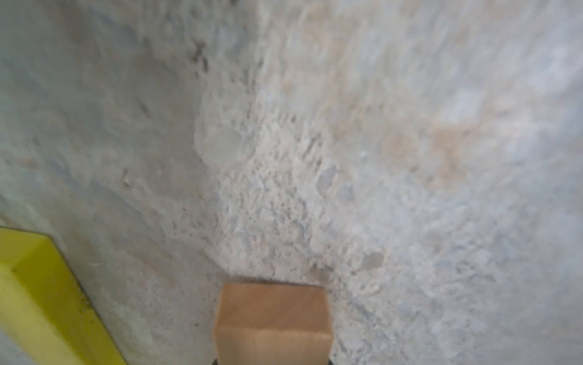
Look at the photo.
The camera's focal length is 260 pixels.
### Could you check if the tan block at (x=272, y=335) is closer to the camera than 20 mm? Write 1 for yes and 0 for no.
0

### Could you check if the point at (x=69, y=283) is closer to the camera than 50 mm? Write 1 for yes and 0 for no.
0

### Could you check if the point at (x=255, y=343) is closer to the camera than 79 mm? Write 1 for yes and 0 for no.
1

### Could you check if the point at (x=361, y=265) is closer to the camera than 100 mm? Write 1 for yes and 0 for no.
1

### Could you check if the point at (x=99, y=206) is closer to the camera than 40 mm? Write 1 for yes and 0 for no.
0

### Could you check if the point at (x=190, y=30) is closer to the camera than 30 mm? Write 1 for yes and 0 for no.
0

